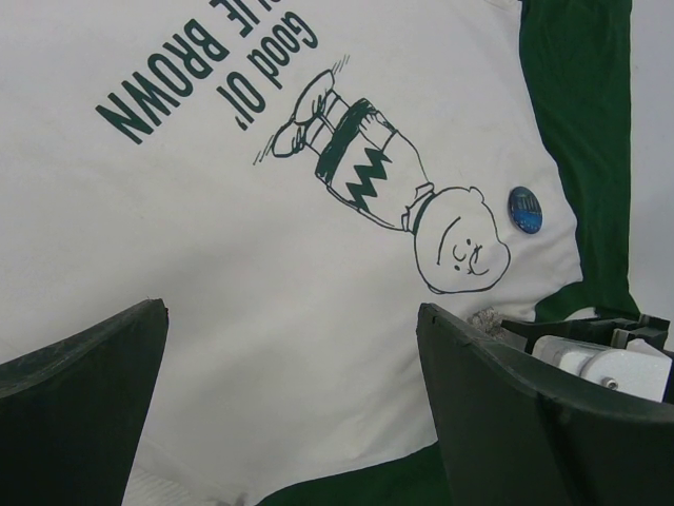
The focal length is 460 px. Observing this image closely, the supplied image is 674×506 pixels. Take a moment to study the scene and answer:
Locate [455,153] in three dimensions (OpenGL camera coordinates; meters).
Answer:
(0.097, 0.082, -0.383)

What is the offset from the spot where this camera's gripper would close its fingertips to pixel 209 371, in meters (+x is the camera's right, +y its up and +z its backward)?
(-0.057, -0.049, -0.106)

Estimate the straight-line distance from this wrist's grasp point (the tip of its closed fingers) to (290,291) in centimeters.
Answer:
14.1

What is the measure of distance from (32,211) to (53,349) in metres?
0.163

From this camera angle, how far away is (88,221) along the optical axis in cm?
23.3

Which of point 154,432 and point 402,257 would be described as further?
point 402,257

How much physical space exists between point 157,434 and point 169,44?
0.741 ft

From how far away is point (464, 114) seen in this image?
395 mm

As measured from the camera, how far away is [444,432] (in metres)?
0.119

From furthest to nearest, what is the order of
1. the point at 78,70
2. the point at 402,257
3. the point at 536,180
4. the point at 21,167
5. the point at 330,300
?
1. the point at 536,180
2. the point at 402,257
3. the point at 330,300
4. the point at 78,70
5. the point at 21,167

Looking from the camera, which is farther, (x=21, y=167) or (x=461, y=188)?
(x=461, y=188)

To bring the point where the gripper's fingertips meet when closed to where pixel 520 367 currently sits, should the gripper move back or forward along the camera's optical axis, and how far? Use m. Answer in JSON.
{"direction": "back", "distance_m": 0.057}

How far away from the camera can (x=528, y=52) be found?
0.452 metres

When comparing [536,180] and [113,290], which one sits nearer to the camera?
[113,290]

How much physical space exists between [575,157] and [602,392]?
1.454 feet

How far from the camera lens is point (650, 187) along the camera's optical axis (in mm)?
540

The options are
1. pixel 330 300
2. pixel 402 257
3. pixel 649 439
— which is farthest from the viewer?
pixel 402 257

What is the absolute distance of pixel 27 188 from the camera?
0.221m

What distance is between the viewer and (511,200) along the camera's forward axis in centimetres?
40.6

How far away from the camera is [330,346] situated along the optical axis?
0.297 m

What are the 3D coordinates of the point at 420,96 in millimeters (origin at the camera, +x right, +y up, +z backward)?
(67, 125, -372)

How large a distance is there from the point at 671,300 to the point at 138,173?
1.858 ft

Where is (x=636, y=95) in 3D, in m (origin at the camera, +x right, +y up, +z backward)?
(0.348, 0.183, -0.553)

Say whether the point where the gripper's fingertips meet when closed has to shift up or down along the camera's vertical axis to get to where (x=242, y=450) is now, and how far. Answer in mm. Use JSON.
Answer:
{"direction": "down", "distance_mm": 95}

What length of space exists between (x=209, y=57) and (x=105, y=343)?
233mm

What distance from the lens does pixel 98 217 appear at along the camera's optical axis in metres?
0.236

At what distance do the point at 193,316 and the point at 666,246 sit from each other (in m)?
0.539
